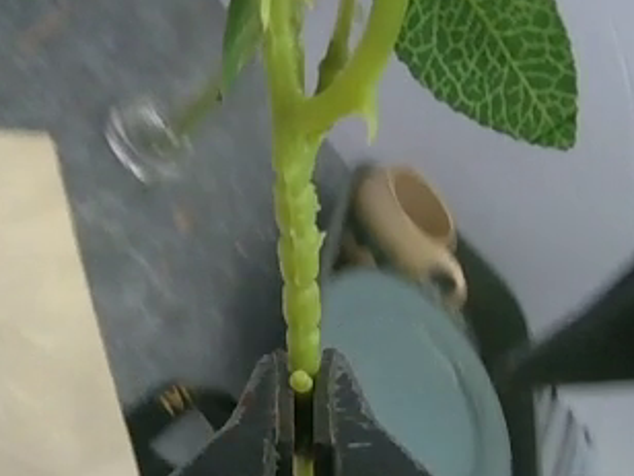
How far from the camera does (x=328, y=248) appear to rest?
0.617m

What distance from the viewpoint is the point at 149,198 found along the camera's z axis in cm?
59.8

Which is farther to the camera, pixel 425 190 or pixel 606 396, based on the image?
pixel 606 396

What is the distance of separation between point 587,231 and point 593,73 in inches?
6.29

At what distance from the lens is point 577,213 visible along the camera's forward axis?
81.6 cm

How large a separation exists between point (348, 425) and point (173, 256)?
492 mm

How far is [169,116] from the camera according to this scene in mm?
659

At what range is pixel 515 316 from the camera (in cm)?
79.8

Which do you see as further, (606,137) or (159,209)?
(606,137)

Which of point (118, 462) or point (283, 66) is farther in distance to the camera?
point (118, 462)

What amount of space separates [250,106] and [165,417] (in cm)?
36.1

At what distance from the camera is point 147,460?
0.472 meters

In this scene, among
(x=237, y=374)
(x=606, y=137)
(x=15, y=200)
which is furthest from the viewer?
(x=606, y=137)

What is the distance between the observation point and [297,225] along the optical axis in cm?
11.9

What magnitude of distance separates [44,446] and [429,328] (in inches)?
14.06

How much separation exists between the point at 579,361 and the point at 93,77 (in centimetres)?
46.0

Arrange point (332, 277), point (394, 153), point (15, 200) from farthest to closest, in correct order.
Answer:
point (394, 153) → point (332, 277) → point (15, 200)

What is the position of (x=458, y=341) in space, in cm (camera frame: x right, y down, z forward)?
(12.3, 9.0, 70.0)

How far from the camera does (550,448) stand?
82.6 cm

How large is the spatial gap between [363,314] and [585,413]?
1.309 ft

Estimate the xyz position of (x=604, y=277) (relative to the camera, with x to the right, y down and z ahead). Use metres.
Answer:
(0.295, 0.041, 0.828)

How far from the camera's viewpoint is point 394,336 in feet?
2.157

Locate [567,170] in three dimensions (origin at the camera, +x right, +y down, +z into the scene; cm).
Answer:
(24.9, -6.7, 80.5)
